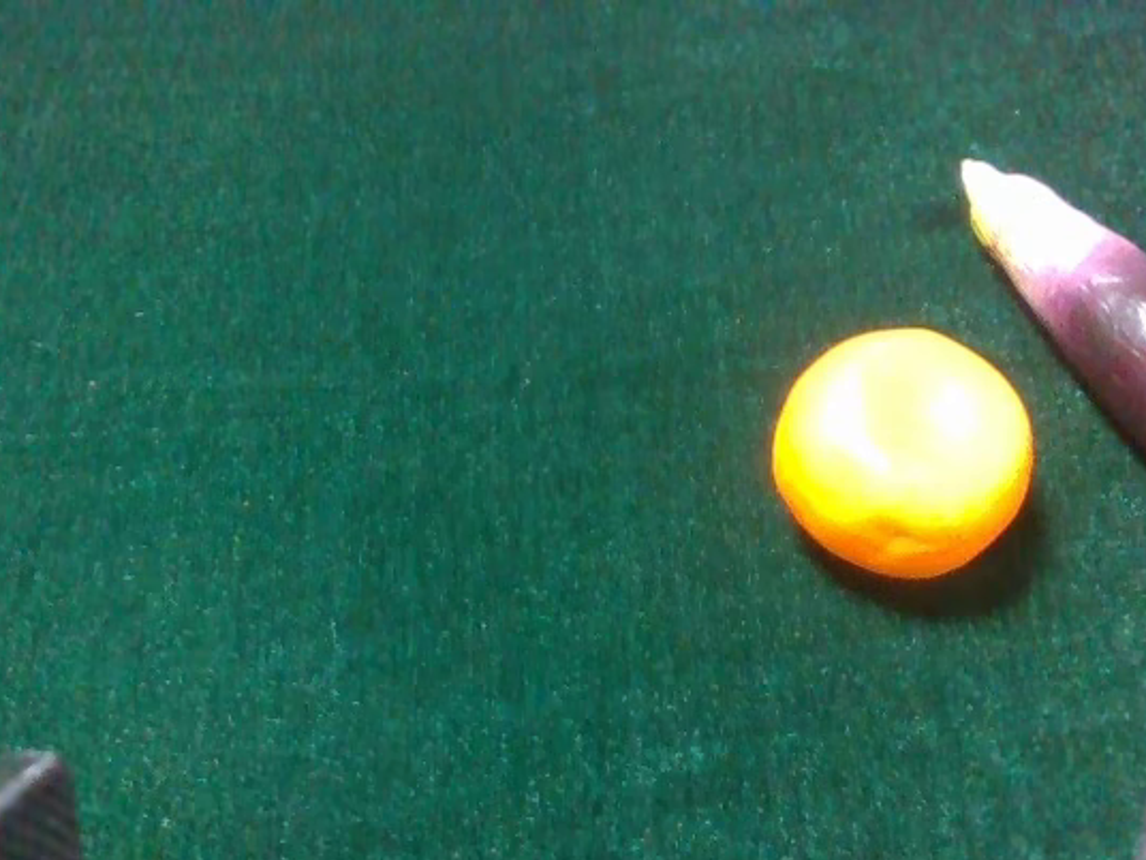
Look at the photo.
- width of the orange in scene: 2.4 inches
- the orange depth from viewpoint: 11.9 inches
